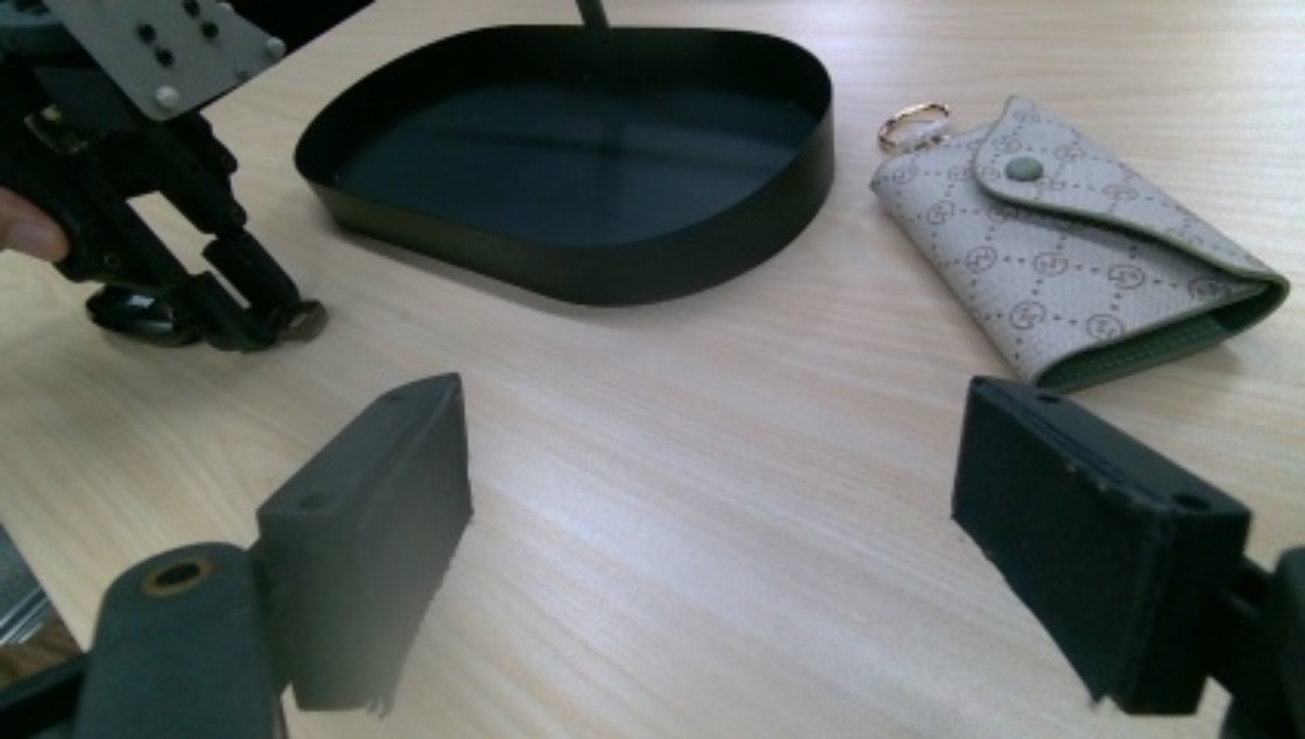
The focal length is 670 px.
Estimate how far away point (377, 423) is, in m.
0.082
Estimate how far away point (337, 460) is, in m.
0.073
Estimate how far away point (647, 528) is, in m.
0.187
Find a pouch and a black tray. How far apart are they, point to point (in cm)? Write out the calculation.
Pouch: at (1103, 284), depth ≈ 17.9 cm
Black tray: at (595, 161), depth ≈ 32.0 cm
Gap in the image plane ≈ 16.7 cm
Depth gap = 32.0 − 17.9 = 14.1 cm
Distance = √(gap in the image plane² + depth gap²) = √(16.7² + 14.1²) = 21.9 cm
